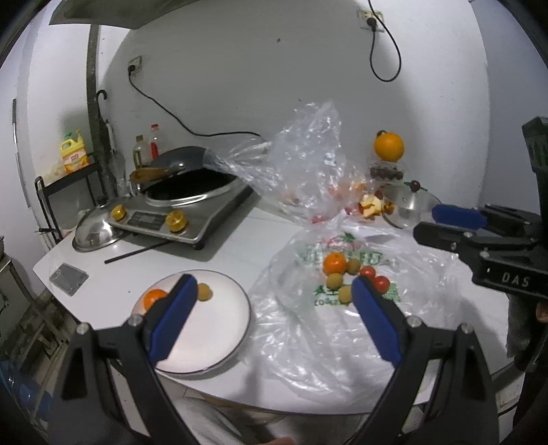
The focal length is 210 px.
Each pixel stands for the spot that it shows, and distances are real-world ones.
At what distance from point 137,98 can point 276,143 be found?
81.6cm

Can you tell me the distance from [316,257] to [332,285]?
0.073 m

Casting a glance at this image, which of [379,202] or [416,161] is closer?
[379,202]

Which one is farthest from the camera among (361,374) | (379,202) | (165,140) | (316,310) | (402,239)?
(165,140)

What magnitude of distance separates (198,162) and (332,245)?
0.424m

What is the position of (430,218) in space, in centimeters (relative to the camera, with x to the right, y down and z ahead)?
(35.9, -0.7, 37.9)

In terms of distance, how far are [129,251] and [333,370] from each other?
0.493 metres

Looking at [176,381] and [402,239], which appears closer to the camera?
[176,381]

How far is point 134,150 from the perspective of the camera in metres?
0.727

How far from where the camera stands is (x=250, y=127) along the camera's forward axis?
0.704 metres

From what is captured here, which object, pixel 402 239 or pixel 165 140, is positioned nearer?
pixel 402 239

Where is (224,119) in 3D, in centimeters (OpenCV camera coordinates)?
(-18.1, -37.9, 70.5)

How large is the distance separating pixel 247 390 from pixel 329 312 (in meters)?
0.155

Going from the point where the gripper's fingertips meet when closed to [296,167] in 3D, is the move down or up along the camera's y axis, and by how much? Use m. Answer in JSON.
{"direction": "up", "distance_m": 0.149}

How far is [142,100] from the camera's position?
0.705 metres

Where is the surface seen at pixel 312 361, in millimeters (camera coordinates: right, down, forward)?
(47, 165, 205)

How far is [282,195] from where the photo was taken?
19.79 inches

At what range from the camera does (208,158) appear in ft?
1.753

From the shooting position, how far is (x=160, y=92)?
2.238ft

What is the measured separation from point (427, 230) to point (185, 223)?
1.197ft

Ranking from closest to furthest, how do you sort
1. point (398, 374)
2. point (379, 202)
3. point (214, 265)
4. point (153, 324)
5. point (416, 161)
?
point (398, 374) → point (153, 324) → point (214, 265) → point (379, 202) → point (416, 161)

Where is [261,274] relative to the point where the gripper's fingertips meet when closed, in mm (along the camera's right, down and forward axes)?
(-18, 51, 200)

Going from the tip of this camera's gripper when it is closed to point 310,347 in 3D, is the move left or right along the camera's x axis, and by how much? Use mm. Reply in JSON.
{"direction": "right", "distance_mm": 47}

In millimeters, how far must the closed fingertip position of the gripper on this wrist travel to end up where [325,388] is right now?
164

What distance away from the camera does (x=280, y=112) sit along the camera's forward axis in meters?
0.660

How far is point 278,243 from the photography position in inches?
16.96

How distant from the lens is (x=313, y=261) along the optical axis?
0.361 m
